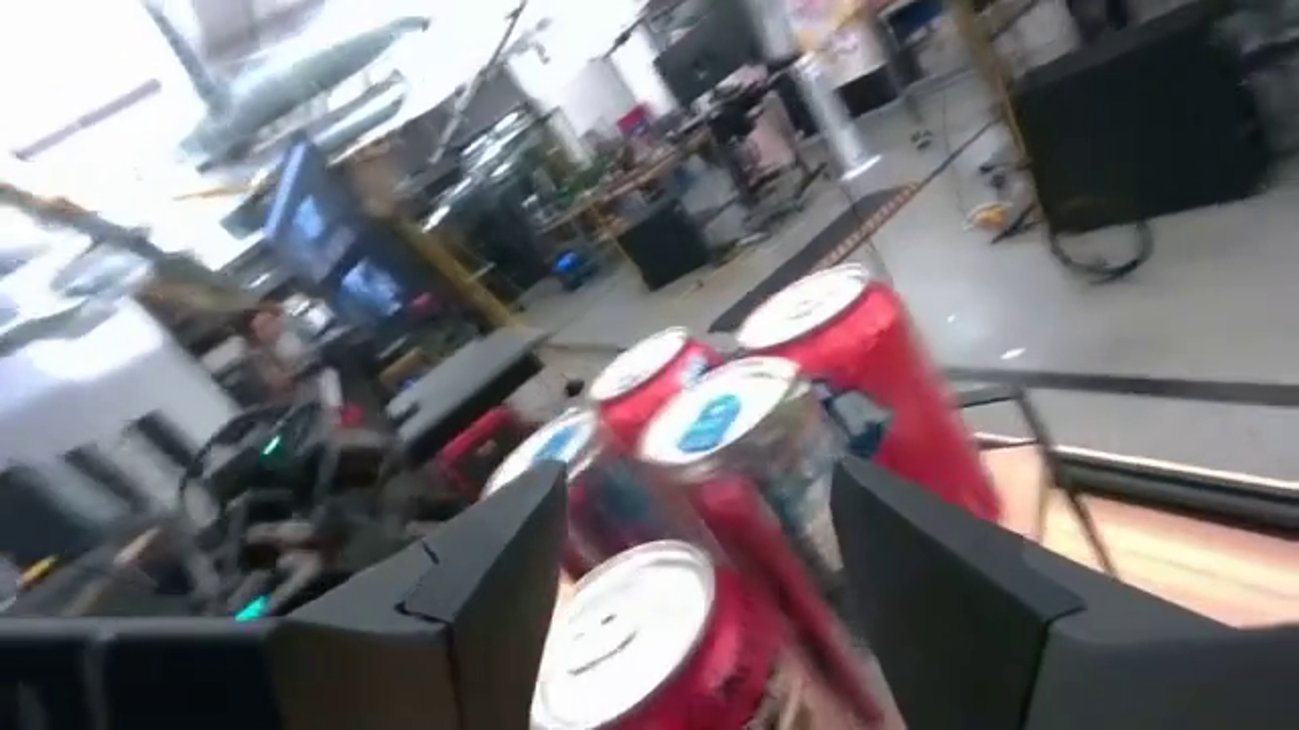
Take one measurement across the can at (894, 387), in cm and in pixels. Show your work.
Physical size ≈ 10.8 cm
Edge pixels: (785, 290), (981, 466)
Size in the image = √((981 − 785)² + (466 − 290)²) = 263 px
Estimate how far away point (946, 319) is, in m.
2.502
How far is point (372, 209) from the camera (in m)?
1.195
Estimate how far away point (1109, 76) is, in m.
2.005
